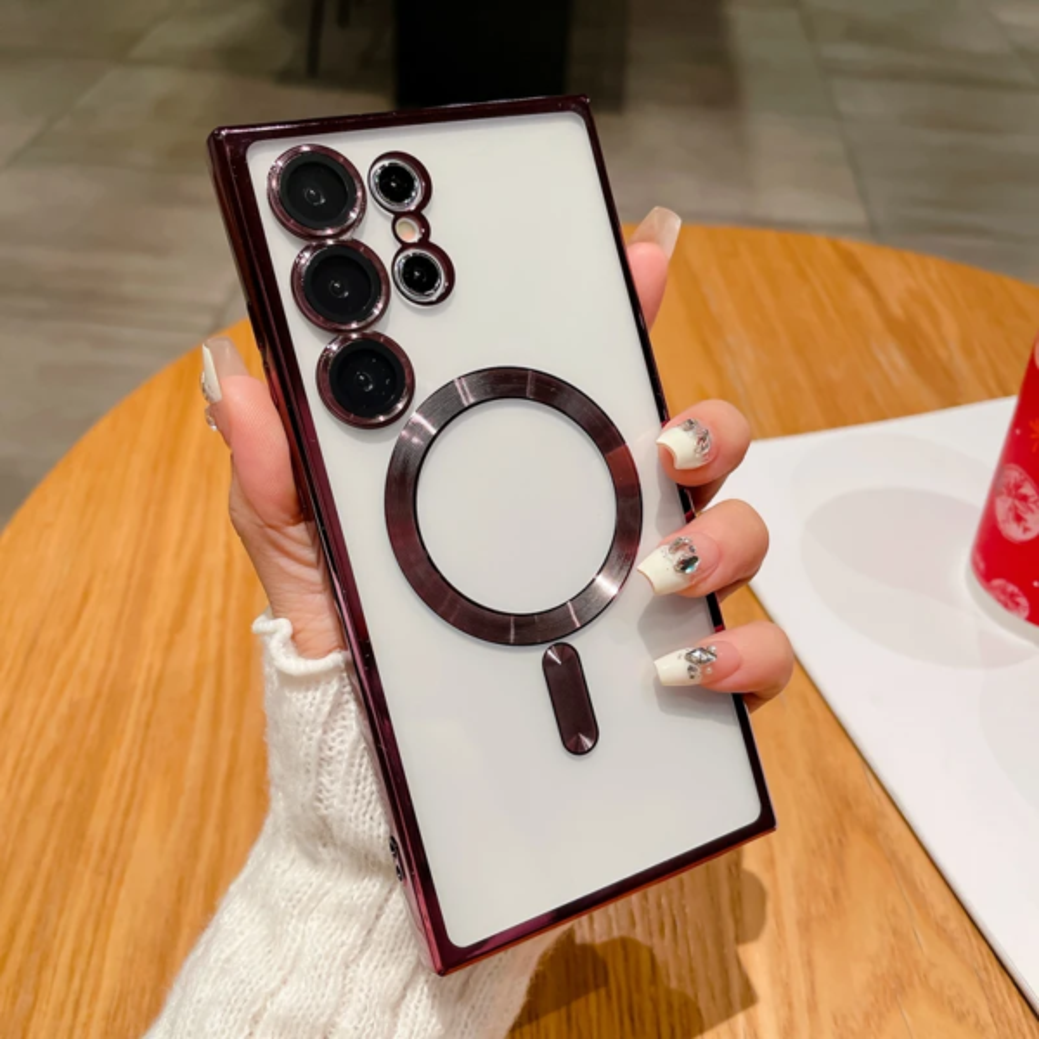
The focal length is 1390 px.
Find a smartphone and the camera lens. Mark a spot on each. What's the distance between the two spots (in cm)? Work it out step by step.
Smartphone: at (487, 506), depth ≈ 28.2 cm
Camera lens: at (366, 380), depth ≈ 27.3 cm
Difference in the image plane ≈ 3.4 cm
Depth difference = 28.2 - 27.3 = 0.9 cm
Straight-line distance = sqrt(difference in the image plane^2 + depth difference^2) = sqrt(3.4^2 + 0.9^2) = 3.5 cm
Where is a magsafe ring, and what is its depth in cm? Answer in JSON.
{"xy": [413, 534], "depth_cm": 27.4}
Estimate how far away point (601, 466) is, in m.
0.291
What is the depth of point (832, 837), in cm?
31.2
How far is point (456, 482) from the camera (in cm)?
28.1
